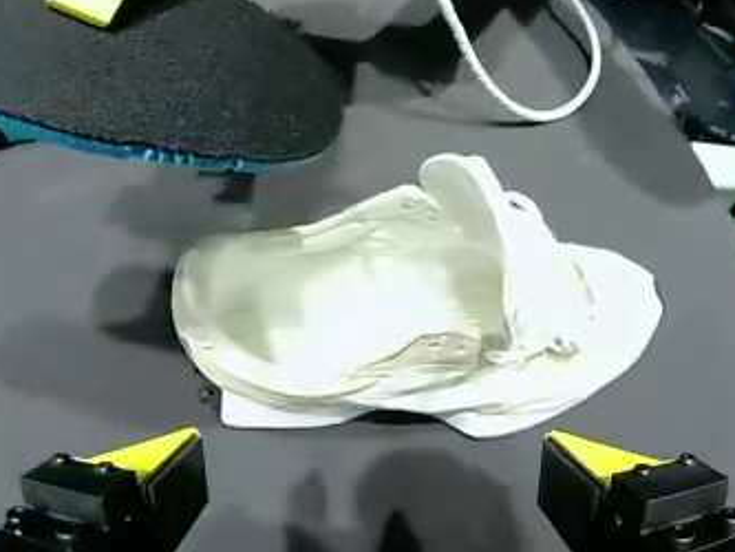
Could you estimate how far the shoe at (411, 310) is from the camera? Report lengths in m. Roughly is fine. -> 0.27
Along the viewing direction, how far away is the spot at pixel (186, 422)? Report lengths in m. Roughly is fine. -> 0.27
How do the spot at pixel (197, 129) and the spot at pixel (9, 270) compare, which is closer to the camera? -> spot at pixel (197, 129)
is the spot at pixel (634, 257) nearer to camera compared to the spot at pixel (449, 281) -> nope
Which is closer to where the photo was taken from, the spot at pixel (133, 197) or the spot at pixel (261, 153)? -> spot at pixel (261, 153)
